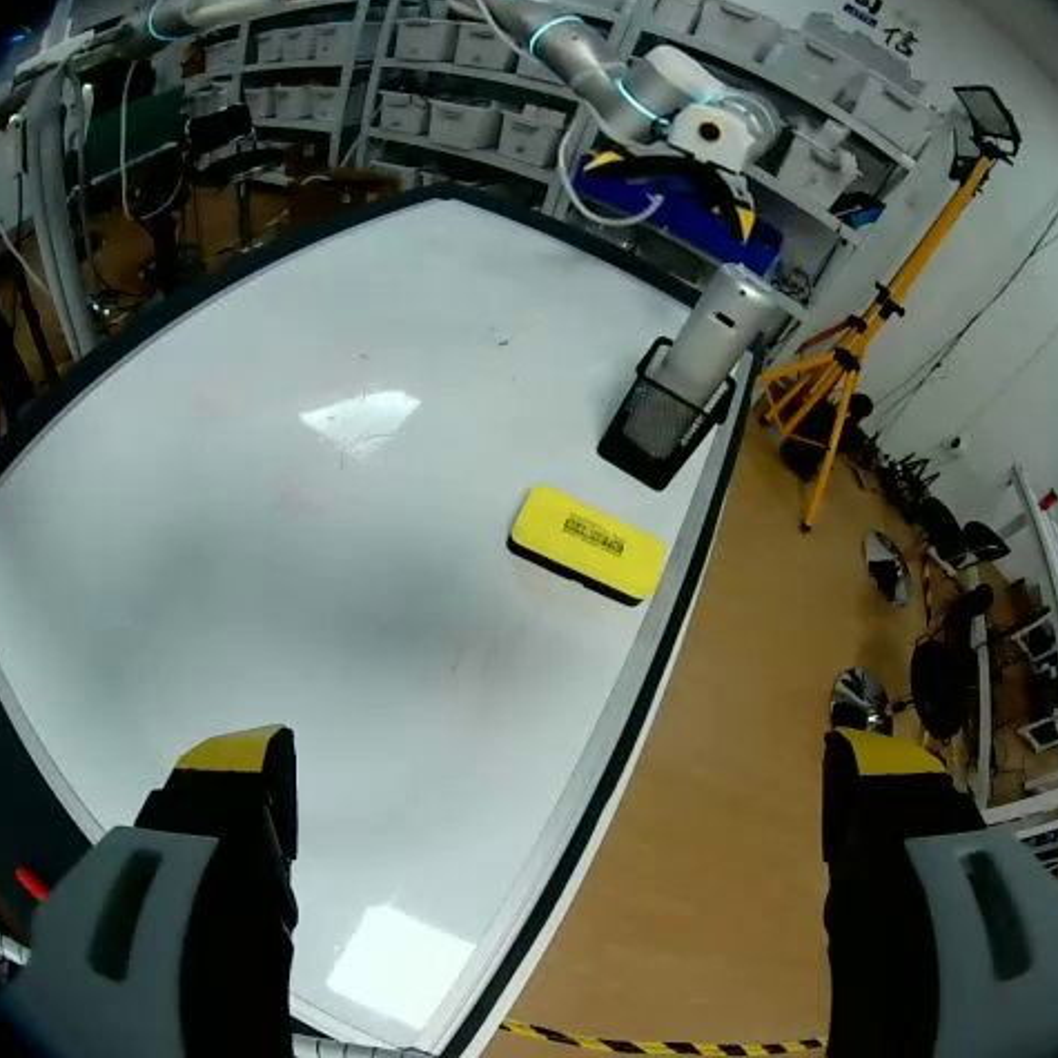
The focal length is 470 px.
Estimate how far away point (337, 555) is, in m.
0.294
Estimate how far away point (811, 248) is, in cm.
170.1
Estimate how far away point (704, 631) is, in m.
1.317
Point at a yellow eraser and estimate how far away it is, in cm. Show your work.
Pixel: (560, 533)
Endpoints: (520, 514), (657, 579)
Span in pixels = √((657 − 520)² + (579 − 514)²) = 152 px
Real span ≈ 10.8 cm
Depth = focal length × real span ÷ span in pixels = 470 × 10.8 ÷ 152 = 33.4 cm
